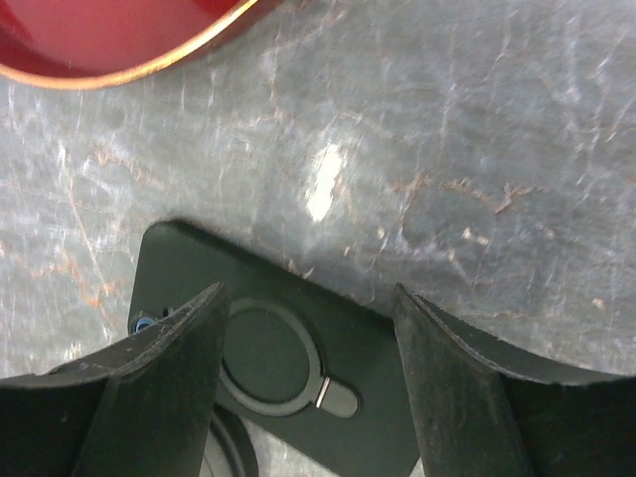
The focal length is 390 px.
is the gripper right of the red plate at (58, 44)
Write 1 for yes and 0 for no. 1
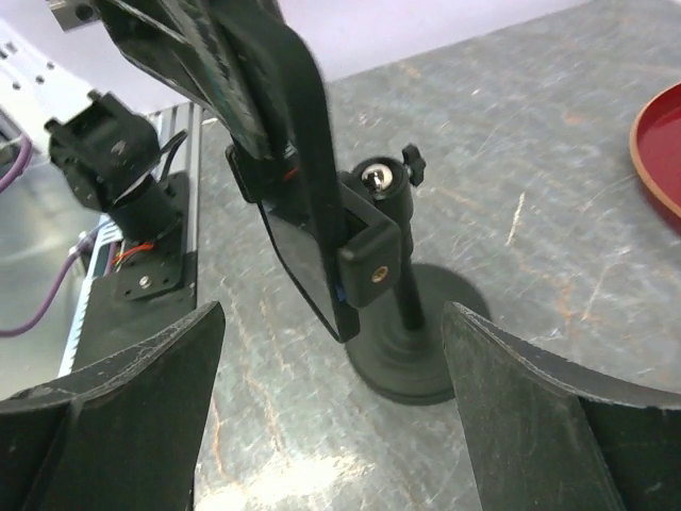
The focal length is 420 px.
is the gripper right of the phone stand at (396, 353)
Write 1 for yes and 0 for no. 0
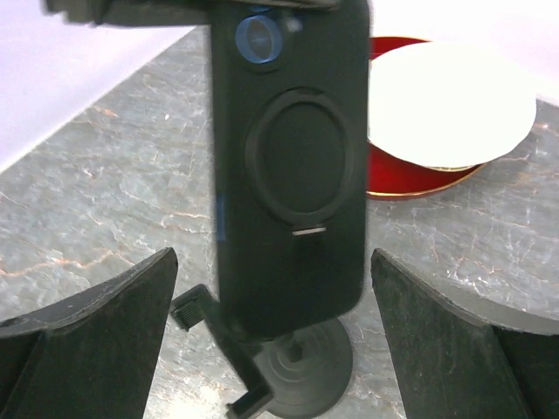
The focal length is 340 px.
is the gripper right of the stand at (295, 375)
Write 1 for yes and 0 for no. 0
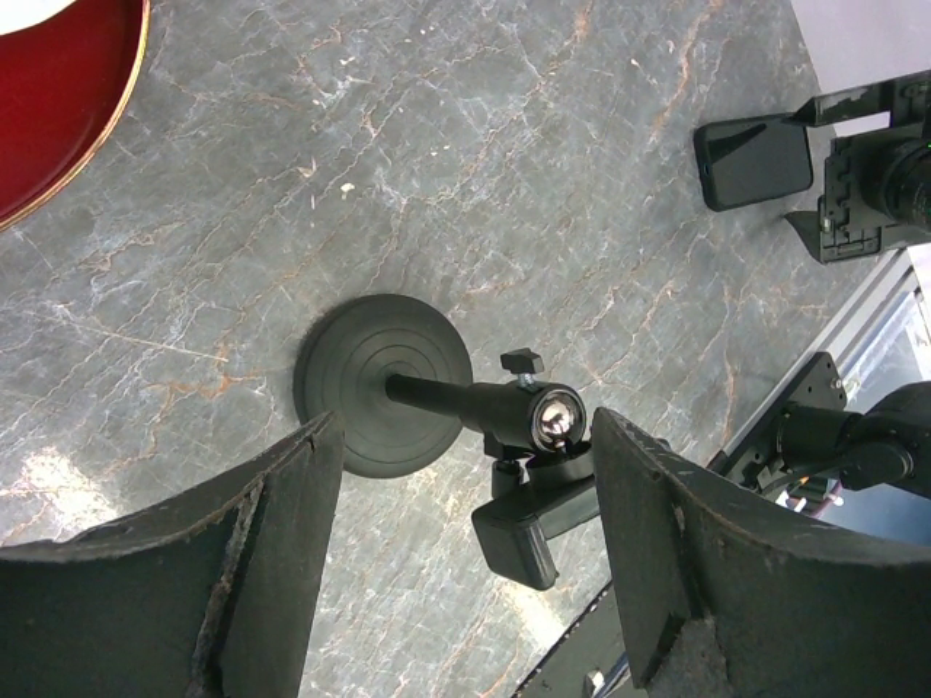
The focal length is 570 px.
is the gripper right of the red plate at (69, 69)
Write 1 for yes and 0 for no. 1
